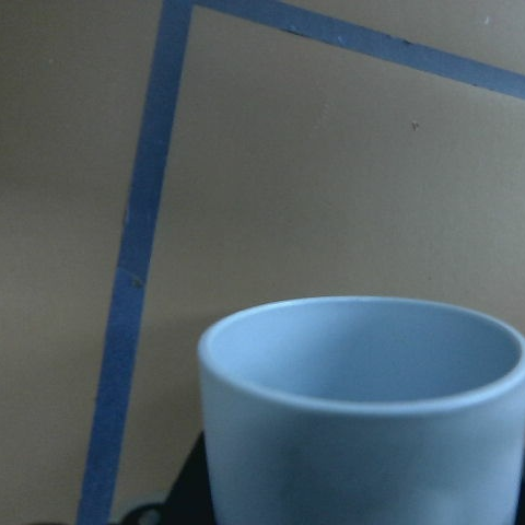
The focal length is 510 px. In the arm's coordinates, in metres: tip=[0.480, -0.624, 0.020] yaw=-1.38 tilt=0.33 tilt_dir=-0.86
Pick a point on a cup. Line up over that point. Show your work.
Cup: pixel (357, 410)
Going straight down, the gripper lands at: (351, 447)
Error right in the image ≈ -0.016 m
Error up in the image ≈ 0.022 m
Image right, in the arm's axes = (cos(yaw), sin(yaw)) = (cos(-1.38), sin(-1.38)) = (0.190, -0.982)
Image up, in the arm's axes = (-sin(yaw), cos(yaw)) = (0.982, 0.190)
Move = error right · image right + error up · image up = -0.016 · (0.190, -0.982) + 0.022 · (0.982, 0.190) = (0.019, 0.020) m
New position = tip + move = (0.480, -0.624) + (0.019, 0.020) = (0.499, -0.604) m
Distance to move = √(0.019² + 0.020²) = 0.028 m
Lined up to begin with (within 0.02 m)? 0.028 ≥ 0.02, so no
